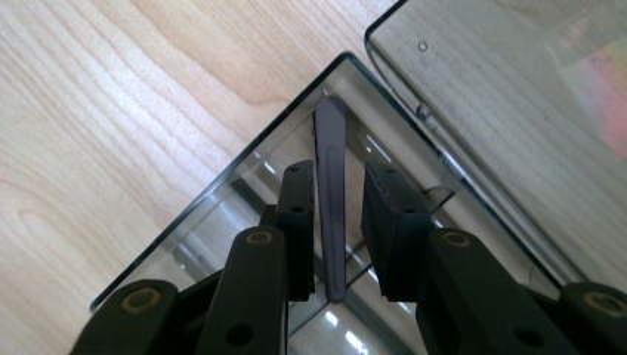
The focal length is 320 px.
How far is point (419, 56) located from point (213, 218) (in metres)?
0.116

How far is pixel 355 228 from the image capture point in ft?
0.479

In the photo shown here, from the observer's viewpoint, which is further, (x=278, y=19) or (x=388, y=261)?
(x=278, y=19)

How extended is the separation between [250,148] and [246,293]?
0.092 meters

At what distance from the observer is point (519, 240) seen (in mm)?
144

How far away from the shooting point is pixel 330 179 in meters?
0.103

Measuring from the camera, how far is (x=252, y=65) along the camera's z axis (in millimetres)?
139

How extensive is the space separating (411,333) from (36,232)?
18.9 cm

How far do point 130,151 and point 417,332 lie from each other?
159 millimetres

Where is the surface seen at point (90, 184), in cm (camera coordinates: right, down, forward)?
(-10.5, 0.3, 15.1)

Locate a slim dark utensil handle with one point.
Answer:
(330, 215)

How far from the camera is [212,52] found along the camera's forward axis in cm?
13.9

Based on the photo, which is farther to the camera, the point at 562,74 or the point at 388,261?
the point at 562,74

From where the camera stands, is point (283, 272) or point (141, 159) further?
point (141, 159)

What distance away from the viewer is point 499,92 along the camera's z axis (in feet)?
0.445

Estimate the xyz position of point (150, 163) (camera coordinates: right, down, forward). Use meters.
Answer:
(-0.075, -0.006, 0.148)

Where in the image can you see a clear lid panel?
(502, 111)

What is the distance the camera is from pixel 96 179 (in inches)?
5.92

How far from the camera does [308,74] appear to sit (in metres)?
0.138
